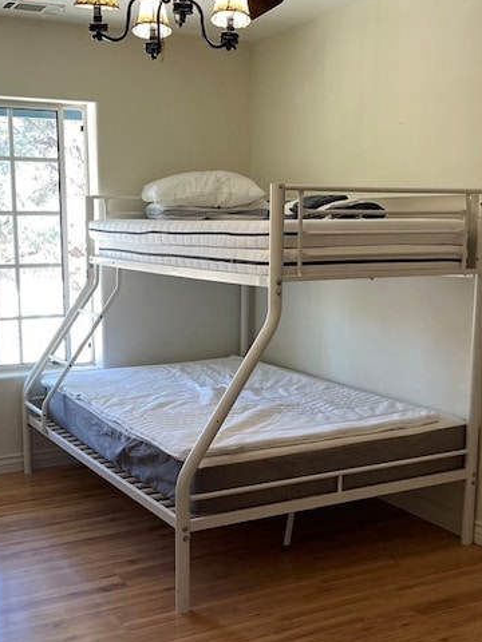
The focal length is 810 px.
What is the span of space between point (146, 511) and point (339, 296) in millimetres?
1452

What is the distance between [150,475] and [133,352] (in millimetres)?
1718

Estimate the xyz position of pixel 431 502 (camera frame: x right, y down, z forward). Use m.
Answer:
(0.87, 0.83, 3.67)

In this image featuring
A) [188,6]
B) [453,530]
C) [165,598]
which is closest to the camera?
[188,6]

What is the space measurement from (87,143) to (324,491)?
97.0 inches

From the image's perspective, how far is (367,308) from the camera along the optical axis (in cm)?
396

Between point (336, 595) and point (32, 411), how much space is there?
1969mm

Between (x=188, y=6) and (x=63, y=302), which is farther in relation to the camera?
(x=63, y=302)

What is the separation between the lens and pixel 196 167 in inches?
184

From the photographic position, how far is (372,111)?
3.86 m

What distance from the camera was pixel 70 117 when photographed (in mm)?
4473

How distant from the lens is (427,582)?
10.00 feet

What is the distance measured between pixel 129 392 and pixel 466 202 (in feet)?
5.68

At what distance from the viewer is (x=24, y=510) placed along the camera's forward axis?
147 inches

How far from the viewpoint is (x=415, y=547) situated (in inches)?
133

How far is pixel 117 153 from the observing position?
4.43 m

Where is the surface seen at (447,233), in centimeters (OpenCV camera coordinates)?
(80, -34, 315)

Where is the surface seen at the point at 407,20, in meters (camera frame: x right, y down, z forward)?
(0.73, -1.31, 3.62)

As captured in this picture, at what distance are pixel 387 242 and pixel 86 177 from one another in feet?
6.94

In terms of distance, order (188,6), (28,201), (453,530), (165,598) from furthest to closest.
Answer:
1. (28,201)
2. (453,530)
3. (165,598)
4. (188,6)

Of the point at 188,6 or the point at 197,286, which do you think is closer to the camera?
the point at 188,6

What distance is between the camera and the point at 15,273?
437 centimetres
